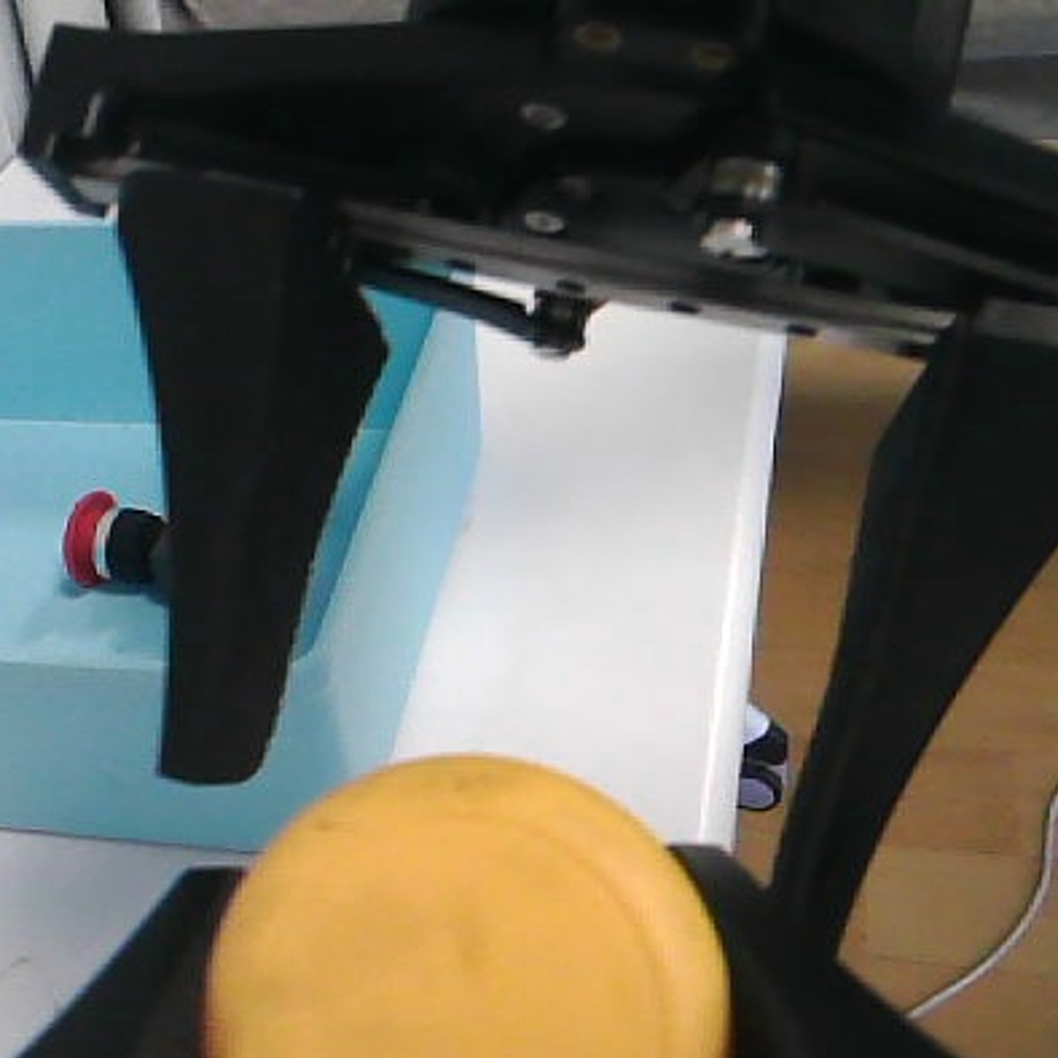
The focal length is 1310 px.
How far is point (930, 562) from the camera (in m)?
0.138
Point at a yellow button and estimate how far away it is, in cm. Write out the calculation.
Position in the image: (468, 1005)
Endpoints: (205, 1023), (726, 1023)
Apparent span = 726 - 205 = 521 px
Actual span ≈ 3.5 cm
Depth = focal length · actual span / apparent span = 1310 · 3.5 / 521 = 8.8 cm
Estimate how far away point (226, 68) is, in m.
0.153
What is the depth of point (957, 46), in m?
0.138
